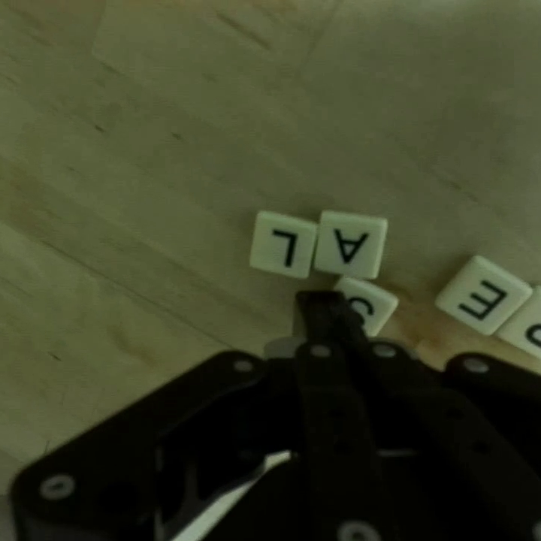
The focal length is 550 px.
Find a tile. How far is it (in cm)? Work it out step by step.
Pixel: (485, 294)
Edge pixels: (453, 278), (512, 313)
Size in pixels = sqrt((512 - 453)^2 + (313 - 278)^2) = 69 px
True size: about 1.9 cm
Distance from the camera = focal length * true size / size in pixels = 550 * 1.9 / 69 = 15.1 cm
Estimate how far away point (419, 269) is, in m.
0.162
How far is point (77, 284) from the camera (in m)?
0.200
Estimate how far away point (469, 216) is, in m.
0.151
